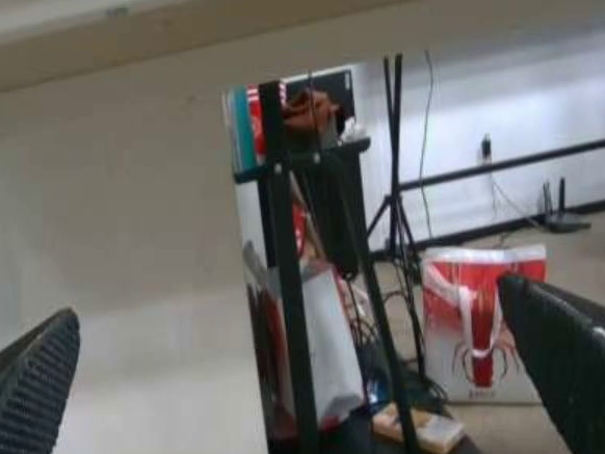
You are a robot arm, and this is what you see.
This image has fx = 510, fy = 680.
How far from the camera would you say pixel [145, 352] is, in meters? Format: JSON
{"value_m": 0.814}
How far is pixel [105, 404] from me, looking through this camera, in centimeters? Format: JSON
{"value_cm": 81.1}
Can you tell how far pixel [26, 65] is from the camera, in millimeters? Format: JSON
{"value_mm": 528}
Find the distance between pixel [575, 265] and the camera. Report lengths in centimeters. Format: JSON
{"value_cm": 233.8}
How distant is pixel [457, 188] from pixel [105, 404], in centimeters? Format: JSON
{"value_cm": 257.6}
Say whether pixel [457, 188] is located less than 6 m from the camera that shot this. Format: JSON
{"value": true}
